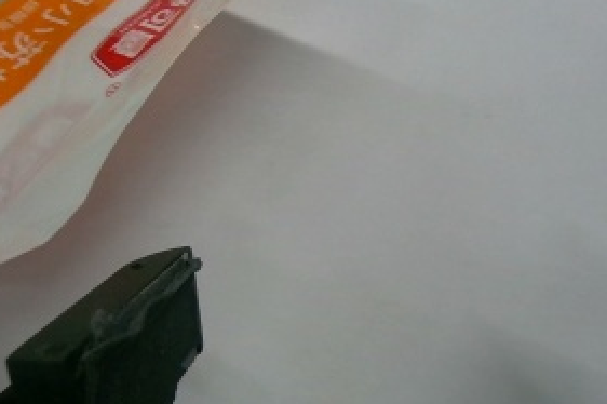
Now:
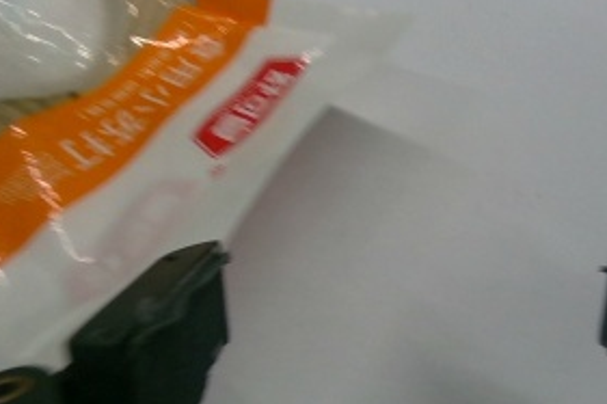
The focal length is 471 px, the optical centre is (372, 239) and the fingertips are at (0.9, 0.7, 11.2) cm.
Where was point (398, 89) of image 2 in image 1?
[335, 3]
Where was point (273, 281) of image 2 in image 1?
[194, 216]
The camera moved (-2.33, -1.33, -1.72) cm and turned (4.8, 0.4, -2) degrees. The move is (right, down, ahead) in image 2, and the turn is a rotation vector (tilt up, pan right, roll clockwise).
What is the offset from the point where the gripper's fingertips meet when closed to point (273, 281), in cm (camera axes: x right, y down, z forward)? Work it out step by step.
Match in image 1: (194, 216)
Lens distortion: small
Corrected for the turn = (194, 216) rotated by (-4.8, -0.4, 2) degrees = (191, 249)
Disparity in x = 191 − 273 = -82 px
Pixels from centre = 191 − 372 = -181 px
Depth = (focal length × move right − pixels from centre × move ahead) / disparity = (471 × (-2.33) − (-181) × (-1.72)) / (-82) = (-1097.43 − 311.32) / (-82) = -1408.75 / (-82) = 17.2 cm
Right of the camera = (x − centre x) × depth / focal length = (273 − 372) × 17.2 / 471 = -3.6 cm
Down from the camera = (y − centre y) × depth / focal length = (281 − 239) × 17.2 / 471 = 1.5 cm
From the fingertips = (right, down, depth) − fingertips = (-3.6, 1.5, 17.2) − (0.9, 0.7, 11.2) = (-4.5, 0.8, 6.0) cm
If I closed now, would that point be between the fingertips? no
